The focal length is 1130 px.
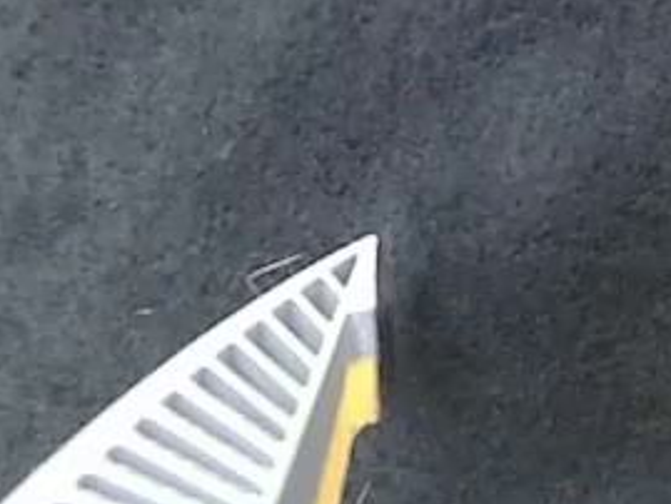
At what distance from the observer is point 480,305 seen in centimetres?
12.9

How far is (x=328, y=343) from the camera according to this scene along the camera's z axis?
0.109 m

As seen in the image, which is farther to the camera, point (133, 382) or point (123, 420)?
point (133, 382)

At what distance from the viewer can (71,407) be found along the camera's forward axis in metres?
0.136

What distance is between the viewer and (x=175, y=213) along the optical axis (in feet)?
0.423

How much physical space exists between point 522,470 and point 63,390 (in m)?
0.053

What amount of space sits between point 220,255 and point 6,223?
0.078ft

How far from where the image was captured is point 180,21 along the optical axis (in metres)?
0.124

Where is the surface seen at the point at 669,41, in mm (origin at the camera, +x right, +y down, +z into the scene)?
(37, -23, 120)

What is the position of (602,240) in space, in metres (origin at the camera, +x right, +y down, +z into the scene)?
(0.030, -0.001, 0.126)

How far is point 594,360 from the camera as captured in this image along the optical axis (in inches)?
5.08

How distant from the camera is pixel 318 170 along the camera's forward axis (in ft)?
0.415

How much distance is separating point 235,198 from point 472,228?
0.027 m

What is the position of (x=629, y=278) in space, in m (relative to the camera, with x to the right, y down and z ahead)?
(0.033, 0.003, 0.126)

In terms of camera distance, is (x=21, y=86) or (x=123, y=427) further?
(x=21, y=86)

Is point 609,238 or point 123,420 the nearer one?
point 123,420

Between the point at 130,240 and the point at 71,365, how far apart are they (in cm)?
1.6

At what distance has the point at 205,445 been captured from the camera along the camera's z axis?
9.8 centimetres

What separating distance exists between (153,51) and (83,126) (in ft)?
0.037

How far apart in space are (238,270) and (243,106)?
0.019 metres

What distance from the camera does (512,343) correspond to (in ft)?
0.425
